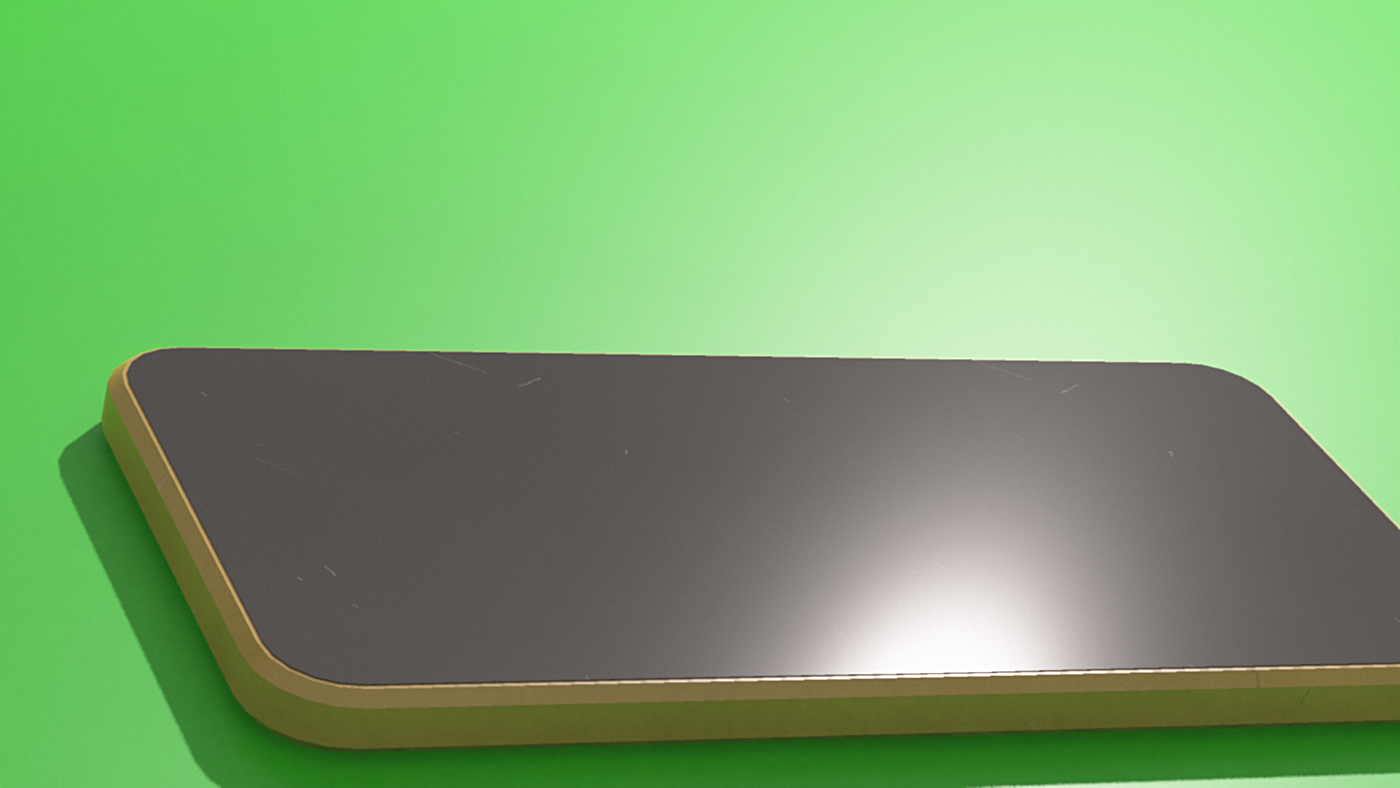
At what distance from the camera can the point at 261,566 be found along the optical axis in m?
0.45

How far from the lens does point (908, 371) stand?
525 mm

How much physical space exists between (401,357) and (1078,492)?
84 millimetres

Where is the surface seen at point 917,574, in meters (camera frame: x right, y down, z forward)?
(0.025, 0.021, 0.477)

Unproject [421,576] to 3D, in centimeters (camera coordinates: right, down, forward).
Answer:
(-3.1, 2.0, 45.2)

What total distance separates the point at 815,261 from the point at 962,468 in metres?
0.07

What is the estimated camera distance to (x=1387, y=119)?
66.6cm

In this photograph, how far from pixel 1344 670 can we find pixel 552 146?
157mm

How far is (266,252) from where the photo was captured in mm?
534

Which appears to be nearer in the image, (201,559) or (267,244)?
(201,559)

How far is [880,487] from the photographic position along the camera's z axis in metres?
0.49

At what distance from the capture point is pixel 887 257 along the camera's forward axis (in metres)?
0.57

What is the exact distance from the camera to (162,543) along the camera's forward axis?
18.04 inches

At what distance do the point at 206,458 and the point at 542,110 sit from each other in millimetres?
142

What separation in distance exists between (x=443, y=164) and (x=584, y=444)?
9.3 centimetres

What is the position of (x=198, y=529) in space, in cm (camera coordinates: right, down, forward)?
(-5.5, 1.5, 45.1)

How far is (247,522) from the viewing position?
0.45 meters

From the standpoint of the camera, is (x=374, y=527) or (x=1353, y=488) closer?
(x=374, y=527)

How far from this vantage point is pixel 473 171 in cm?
57.1

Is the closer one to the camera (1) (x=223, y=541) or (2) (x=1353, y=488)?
(1) (x=223, y=541)

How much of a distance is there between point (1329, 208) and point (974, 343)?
0.309 ft
